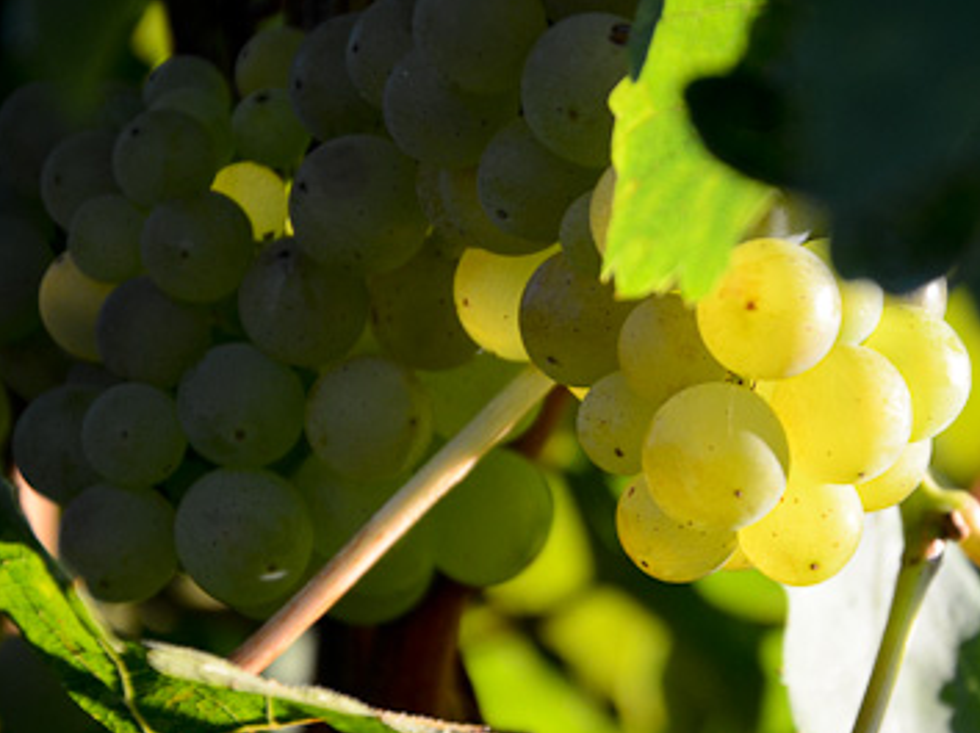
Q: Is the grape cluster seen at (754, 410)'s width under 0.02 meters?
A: no
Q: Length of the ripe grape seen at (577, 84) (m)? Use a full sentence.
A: Based on the photo, the length of the ripe grape seen at (577, 84) is estimated at 0.014 meters.
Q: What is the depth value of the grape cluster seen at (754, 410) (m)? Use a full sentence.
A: From where the picture was taken, the grape cluster seen at (754, 410) is about 0.239 meters away.
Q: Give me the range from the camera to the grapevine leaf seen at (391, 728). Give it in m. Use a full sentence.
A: From the viewpoint of this photo, the grapevine leaf seen at (391, 728) is 0.240 meters away.
